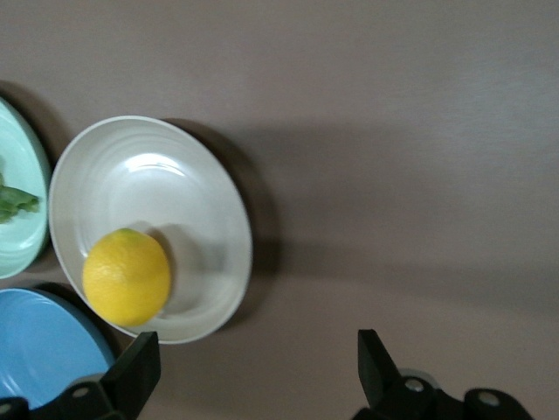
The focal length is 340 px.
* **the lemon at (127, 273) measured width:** 2.6 in
